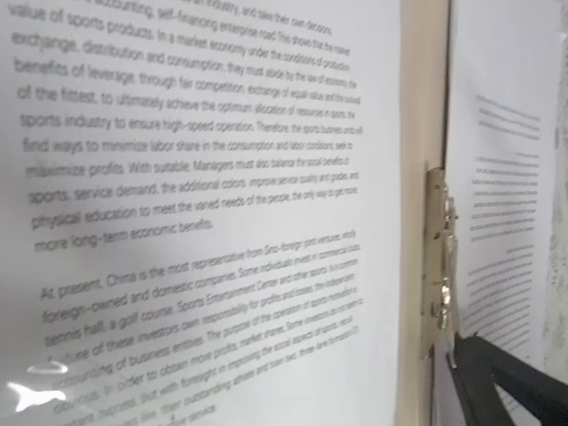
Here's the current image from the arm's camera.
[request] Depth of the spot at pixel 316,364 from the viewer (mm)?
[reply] 195 mm.
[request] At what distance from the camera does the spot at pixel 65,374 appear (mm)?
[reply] 102 mm.
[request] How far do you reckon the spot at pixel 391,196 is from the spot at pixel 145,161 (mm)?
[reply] 148 mm.
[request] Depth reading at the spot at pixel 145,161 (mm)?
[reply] 126 mm.
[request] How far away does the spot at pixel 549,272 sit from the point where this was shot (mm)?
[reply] 512 mm.
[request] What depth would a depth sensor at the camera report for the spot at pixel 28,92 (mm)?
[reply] 98 mm.
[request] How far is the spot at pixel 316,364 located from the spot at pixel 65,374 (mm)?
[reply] 116 mm.
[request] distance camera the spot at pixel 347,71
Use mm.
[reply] 212 mm.
